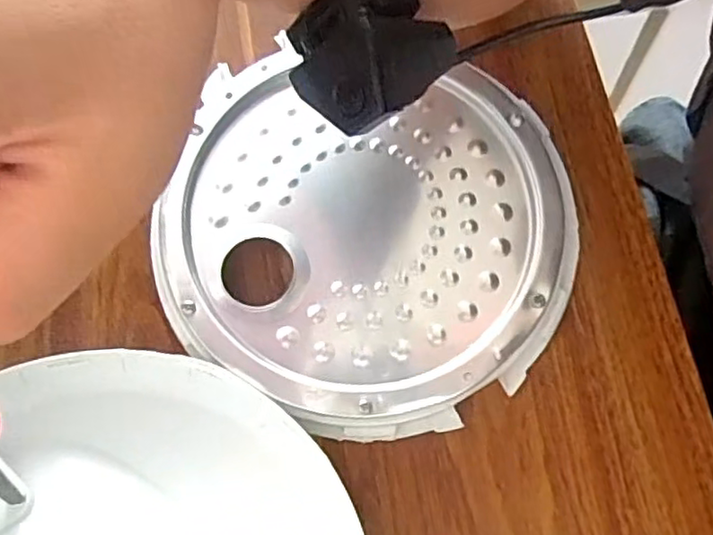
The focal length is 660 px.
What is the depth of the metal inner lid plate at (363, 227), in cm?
30.4
